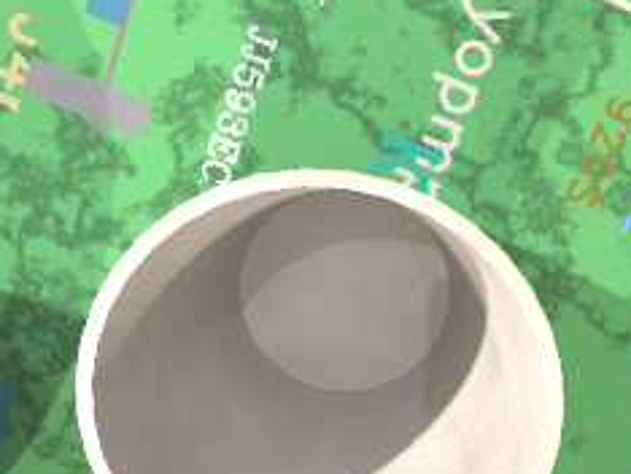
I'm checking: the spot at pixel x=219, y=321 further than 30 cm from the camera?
No.

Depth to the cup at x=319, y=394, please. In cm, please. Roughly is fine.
The cup at x=319, y=394 sits about 24 cm away.

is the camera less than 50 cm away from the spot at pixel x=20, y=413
Yes.

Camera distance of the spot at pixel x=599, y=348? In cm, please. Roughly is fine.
Maybe 23 cm.

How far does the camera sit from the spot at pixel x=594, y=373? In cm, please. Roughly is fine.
Roughly 24 cm.

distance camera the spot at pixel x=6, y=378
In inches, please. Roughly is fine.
Roughly 10 in from the viewpoint.

